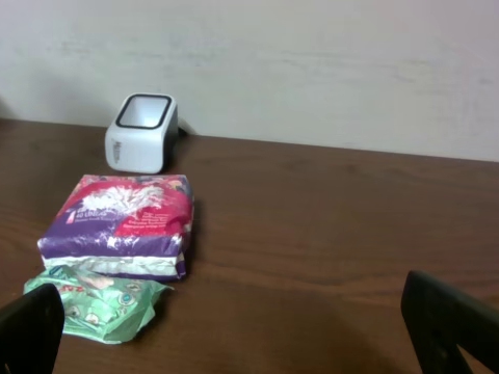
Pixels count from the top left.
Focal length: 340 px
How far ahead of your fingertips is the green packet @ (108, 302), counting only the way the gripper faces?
Approximately 4.8 inches.
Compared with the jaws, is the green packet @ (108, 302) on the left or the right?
Left.
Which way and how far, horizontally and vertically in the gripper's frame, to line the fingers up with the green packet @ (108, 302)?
3.5 inches left, 4.5 inches down.
